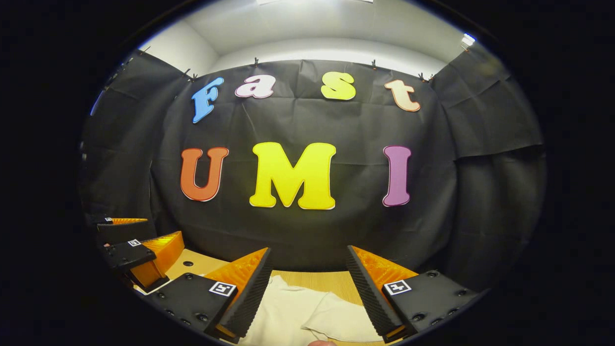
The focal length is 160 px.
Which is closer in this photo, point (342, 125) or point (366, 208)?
point (366, 208)

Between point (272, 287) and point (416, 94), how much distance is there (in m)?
1.410

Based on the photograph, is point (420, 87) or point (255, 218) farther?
point (420, 87)

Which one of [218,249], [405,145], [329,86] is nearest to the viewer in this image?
[218,249]

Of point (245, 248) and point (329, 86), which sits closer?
point (245, 248)

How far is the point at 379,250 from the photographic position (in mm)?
605

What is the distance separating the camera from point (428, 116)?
27.47 inches

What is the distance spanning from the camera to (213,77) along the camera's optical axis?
76.1 centimetres

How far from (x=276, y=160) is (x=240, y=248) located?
0.486 meters

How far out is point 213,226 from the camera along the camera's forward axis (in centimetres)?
60.5

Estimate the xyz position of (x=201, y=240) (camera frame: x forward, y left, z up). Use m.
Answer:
(0.589, 0.536, -0.376)

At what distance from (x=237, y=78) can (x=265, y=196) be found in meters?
0.837

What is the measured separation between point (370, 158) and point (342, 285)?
2.097 feet

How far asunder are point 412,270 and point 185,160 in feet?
4.685

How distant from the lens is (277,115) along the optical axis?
71.0 centimetres

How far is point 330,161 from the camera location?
0.664 m

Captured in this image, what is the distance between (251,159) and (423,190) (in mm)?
852

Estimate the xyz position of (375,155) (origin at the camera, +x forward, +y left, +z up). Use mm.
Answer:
(672, -311, 96)

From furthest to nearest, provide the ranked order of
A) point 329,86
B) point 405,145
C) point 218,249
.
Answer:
point 329,86 → point 405,145 → point 218,249

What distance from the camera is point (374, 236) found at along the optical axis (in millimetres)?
615

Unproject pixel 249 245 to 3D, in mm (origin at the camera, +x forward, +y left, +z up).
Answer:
(600, 260, -365)

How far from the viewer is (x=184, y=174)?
25.89 inches

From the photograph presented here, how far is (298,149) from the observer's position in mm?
677
